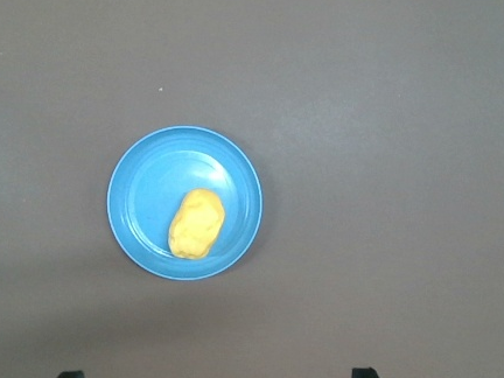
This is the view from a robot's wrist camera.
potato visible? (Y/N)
Y
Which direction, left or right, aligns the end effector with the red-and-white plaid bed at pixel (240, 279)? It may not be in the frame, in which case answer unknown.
unknown
